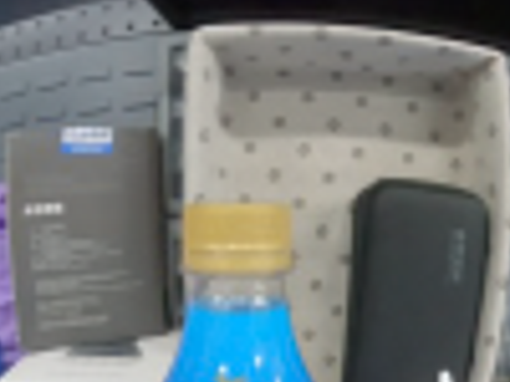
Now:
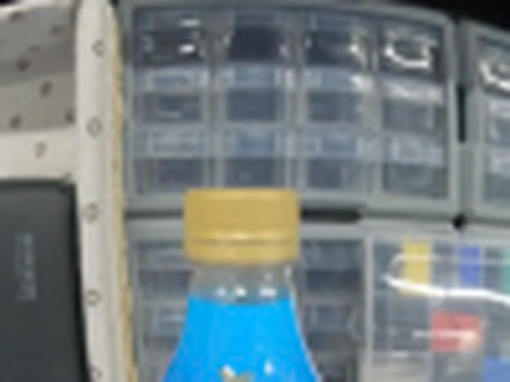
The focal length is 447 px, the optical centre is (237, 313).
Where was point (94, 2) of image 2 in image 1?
[502, 63]
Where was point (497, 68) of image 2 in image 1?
out of view
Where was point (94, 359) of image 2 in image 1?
[490, 330]
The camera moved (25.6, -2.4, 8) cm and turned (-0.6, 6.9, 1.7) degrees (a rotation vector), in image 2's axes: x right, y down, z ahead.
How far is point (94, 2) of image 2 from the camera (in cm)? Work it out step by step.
Same point in image 1: (502, 63)
Lens distortion: too large to triangulate
Depth ≈ 20.5 cm
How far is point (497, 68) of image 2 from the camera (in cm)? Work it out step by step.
Same point in image 1: out of view, so can't triangulate
Depth ≈ 29.8 cm
